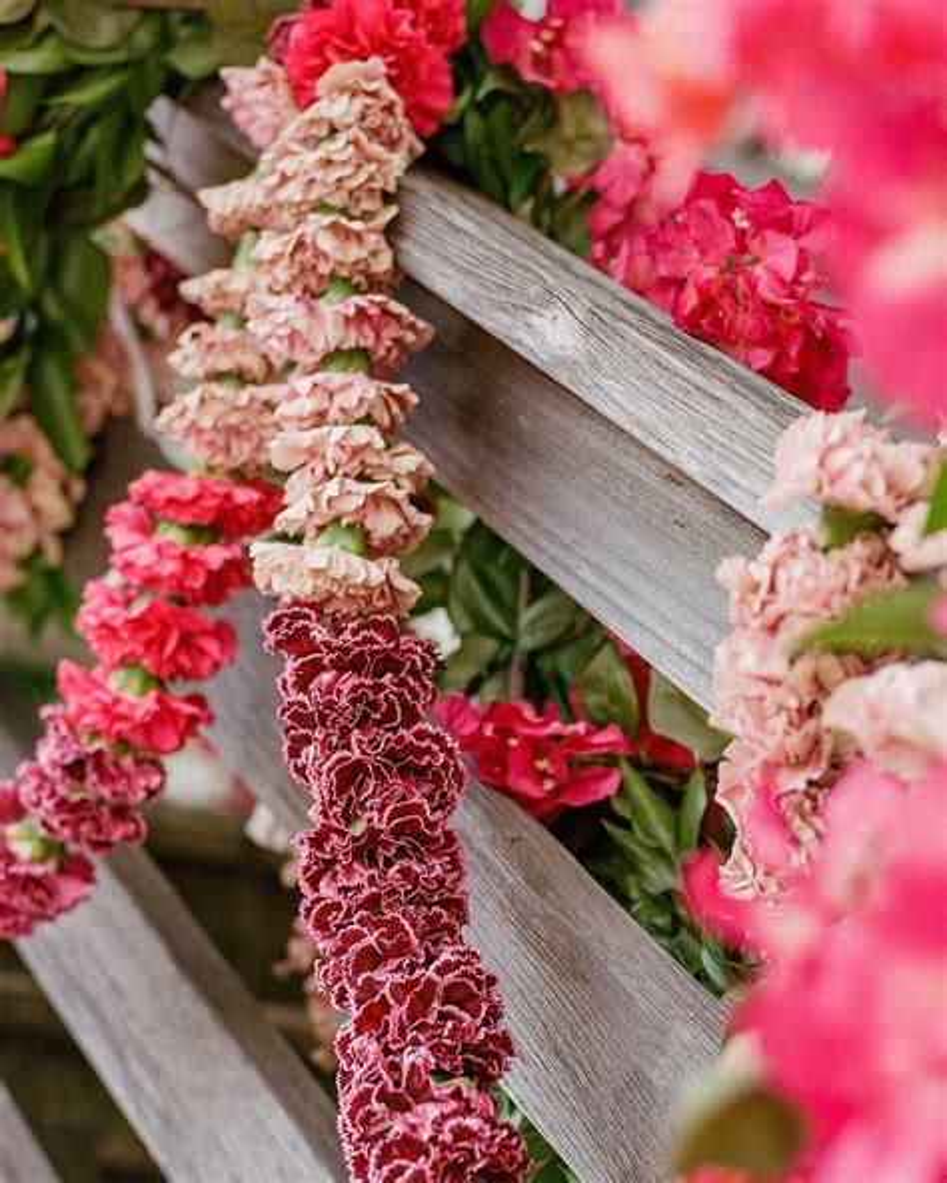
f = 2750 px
### Depth ordering question: the flower garland near 352,622 in front of the spot at pixel 860,544 relative to the camera? (Y/N)
N

### What's the range from the camera to the hot pink blossom near 536,754 in mm? Just the number.
1039

### Estimate the true distance between the hot pink blossom near 536,754 and the weathered wood plank near 566,322. Answer in mm. Just the number.
193

### Which one's further back, the spot at pixel 314,336 or the spot at pixel 112,1016?
spot at pixel 112,1016

